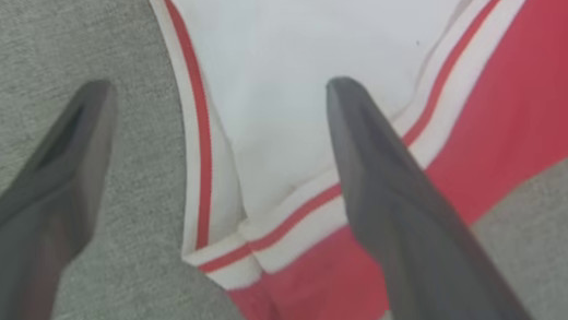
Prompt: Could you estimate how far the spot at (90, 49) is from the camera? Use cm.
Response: 16.5 centimeters

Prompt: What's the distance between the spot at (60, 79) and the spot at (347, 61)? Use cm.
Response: 9.3 centimeters

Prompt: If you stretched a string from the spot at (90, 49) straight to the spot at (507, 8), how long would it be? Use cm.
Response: 14.0 centimeters

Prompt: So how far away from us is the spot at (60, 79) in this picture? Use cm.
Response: 16.4 centimeters

